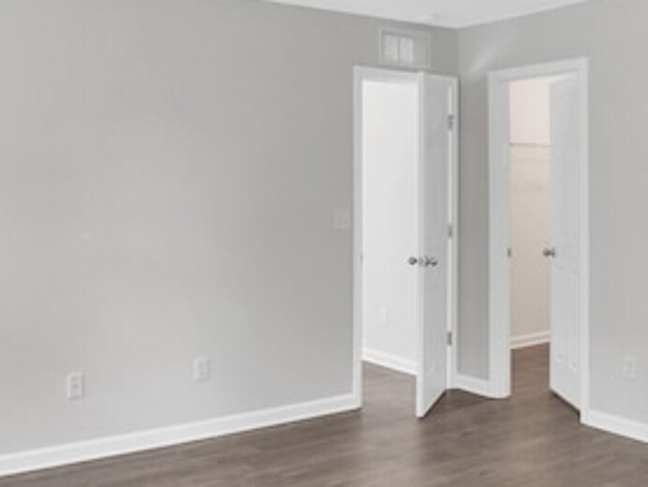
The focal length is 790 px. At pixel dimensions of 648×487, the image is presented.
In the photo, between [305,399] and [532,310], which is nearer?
[305,399]

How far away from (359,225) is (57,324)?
1982 mm

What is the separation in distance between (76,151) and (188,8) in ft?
3.40

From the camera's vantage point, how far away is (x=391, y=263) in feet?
21.1

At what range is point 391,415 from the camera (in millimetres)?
4980

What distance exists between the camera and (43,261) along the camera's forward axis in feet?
12.7

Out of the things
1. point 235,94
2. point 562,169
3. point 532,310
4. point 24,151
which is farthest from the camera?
point 532,310

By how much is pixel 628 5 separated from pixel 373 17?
1484 mm

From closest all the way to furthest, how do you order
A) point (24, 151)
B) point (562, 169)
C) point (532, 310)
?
1. point (24, 151)
2. point (562, 169)
3. point (532, 310)

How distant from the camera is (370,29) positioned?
5.04 meters

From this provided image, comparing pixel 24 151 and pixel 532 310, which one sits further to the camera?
pixel 532 310

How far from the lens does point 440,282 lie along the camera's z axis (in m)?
5.19

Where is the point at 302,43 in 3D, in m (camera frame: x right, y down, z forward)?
(-0.13, -1.22, 4.72)

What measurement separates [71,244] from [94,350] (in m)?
0.56

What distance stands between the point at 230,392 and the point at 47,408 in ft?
3.48

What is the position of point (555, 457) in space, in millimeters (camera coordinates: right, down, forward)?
(1183, 1097, 4295)

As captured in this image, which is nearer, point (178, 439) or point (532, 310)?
point (178, 439)

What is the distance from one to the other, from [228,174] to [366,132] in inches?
91.8

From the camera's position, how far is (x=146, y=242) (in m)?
4.20

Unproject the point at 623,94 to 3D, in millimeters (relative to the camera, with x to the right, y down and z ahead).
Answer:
(1688, -855, 4611)

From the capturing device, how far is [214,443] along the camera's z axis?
4.37 meters

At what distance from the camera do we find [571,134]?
5204 mm

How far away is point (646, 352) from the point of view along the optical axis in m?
4.59
